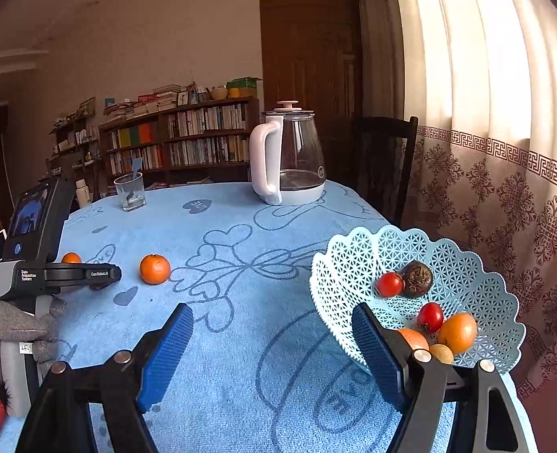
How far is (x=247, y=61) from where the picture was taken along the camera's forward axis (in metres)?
1.727

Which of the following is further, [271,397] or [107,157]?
[107,157]

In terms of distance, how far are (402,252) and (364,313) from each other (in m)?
0.203

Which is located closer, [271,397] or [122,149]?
[271,397]

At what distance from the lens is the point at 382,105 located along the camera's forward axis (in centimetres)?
139.4

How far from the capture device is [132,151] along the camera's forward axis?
203.6 centimetres

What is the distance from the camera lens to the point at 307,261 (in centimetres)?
31.0

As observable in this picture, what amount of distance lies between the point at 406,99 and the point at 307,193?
1.050 m

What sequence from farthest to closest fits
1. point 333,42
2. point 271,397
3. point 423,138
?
point 333,42
point 423,138
point 271,397

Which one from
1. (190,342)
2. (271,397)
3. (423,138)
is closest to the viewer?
(271,397)

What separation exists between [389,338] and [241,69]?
2.183 meters

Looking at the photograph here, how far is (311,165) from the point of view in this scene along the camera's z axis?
477 millimetres

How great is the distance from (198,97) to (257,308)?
201.8 centimetres

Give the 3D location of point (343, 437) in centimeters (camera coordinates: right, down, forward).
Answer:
(4.4, 13.5, 11.1)

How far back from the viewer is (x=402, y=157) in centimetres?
112.7

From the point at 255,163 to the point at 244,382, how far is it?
1.111ft

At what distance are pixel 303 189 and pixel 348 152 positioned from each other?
167.2cm

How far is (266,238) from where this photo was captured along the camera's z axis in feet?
1.186

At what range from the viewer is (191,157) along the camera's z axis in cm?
199.1

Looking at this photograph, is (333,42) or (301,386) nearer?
(301,386)

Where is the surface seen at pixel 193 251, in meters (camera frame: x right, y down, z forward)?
(-0.121, 0.035, 0.334)

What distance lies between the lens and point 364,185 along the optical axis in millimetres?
1340

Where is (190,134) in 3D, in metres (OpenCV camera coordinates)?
(-0.735, -0.790, 1.904)
